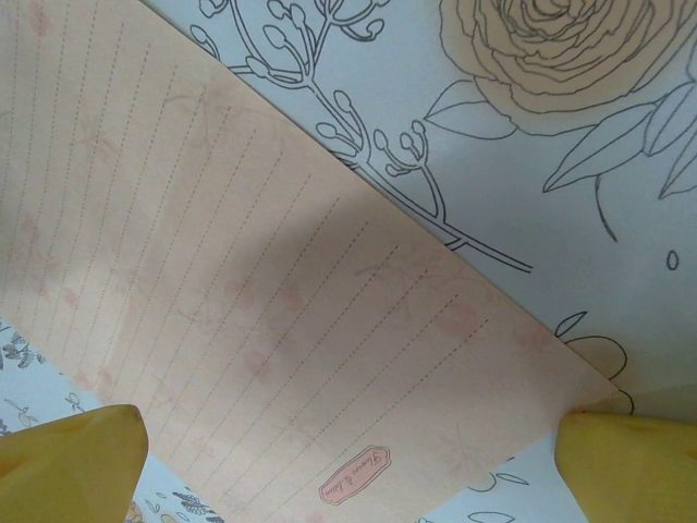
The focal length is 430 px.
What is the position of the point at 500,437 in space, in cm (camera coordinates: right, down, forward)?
(3.4, 4.0, 9.6)

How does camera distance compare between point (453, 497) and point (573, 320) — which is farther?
point (453, 497)

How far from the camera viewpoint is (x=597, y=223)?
73 millimetres

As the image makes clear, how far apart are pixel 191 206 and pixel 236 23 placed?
45 mm

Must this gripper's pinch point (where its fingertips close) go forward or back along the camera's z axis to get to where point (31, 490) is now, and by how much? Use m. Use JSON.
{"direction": "back", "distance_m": 0.031}

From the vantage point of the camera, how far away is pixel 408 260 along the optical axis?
8.9 cm

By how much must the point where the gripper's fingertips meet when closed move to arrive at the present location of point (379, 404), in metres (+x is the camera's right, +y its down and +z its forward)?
(0.006, 0.000, 0.013)

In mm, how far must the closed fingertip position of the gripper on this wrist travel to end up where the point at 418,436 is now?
21

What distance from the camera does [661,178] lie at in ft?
0.219

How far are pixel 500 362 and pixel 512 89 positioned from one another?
0.175ft

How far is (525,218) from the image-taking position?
7.7 cm

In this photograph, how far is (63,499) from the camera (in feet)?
0.225

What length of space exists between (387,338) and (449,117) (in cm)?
5.0

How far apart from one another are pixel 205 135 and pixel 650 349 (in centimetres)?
10.2

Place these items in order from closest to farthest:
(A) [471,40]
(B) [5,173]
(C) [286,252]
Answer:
1. (A) [471,40]
2. (C) [286,252]
3. (B) [5,173]

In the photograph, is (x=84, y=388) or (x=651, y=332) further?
(x=84, y=388)

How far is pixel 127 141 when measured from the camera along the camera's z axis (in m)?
0.109

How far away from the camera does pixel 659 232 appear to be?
70 mm

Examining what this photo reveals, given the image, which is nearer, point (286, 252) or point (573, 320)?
point (573, 320)

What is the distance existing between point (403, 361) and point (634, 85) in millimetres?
68

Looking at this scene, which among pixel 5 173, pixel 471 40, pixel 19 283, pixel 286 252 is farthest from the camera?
pixel 19 283

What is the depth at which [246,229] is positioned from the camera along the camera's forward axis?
0.104 m

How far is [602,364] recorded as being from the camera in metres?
0.081

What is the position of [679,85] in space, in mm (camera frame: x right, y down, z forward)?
(48, -26, 62)

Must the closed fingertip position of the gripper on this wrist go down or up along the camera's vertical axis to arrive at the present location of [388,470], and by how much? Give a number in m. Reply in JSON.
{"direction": "down", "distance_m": 0.020}

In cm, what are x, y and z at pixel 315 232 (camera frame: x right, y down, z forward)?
(-0.8, -0.6, 9.6)

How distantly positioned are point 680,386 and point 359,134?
7.6 centimetres
